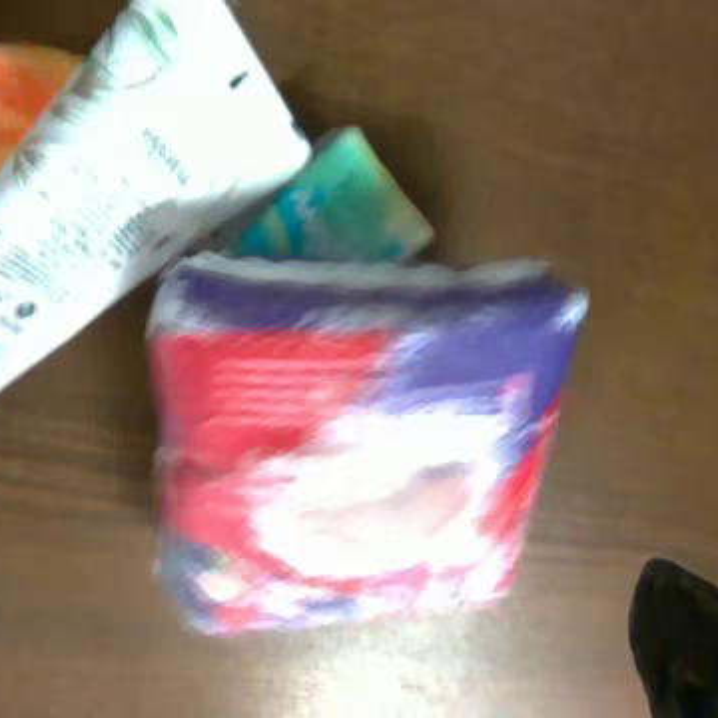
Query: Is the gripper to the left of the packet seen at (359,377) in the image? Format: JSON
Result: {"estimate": true}
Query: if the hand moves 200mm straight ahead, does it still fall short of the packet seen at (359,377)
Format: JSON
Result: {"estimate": false}
